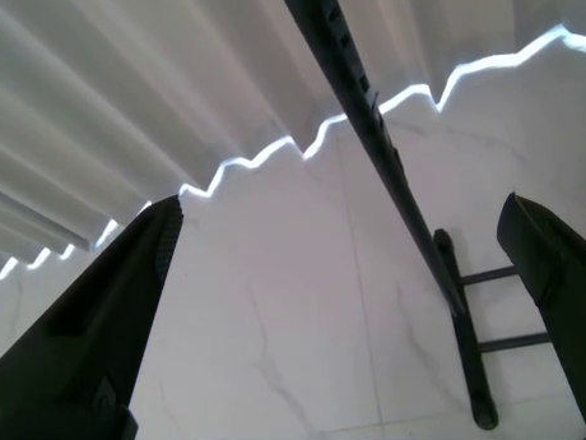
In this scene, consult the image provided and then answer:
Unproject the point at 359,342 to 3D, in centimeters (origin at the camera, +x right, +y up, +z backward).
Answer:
(14.8, -27.0, -90.1)

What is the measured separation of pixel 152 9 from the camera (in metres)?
0.939

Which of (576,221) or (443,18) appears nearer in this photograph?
(576,221)

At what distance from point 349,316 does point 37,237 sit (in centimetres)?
119.4

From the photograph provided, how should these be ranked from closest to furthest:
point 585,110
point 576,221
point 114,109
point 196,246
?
point 576,221, point 585,110, point 114,109, point 196,246

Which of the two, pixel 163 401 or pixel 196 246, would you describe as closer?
pixel 163 401

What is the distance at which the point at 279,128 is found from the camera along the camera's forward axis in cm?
125.7

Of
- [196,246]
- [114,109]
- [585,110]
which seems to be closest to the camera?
[585,110]

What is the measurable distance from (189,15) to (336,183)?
0.556 metres

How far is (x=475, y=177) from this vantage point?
0.971 meters

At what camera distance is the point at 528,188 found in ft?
2.939

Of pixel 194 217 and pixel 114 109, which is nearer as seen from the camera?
pixel 114 109

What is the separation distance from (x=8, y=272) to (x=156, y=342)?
0.930m

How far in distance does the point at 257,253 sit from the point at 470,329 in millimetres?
593

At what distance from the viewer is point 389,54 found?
1.098m

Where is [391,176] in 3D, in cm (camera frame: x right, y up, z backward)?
(10.0, 4.3, -41.3)

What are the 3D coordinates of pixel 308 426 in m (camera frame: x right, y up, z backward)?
(0.034, -0.433, -0.859)

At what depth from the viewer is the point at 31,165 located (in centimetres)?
123.2

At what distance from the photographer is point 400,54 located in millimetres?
1098

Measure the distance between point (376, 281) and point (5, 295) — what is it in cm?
145.6

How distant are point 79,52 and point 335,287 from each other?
2.741ft

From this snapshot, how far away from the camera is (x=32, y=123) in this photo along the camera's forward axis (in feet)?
3.706

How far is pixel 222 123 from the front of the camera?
123.2 centimetres
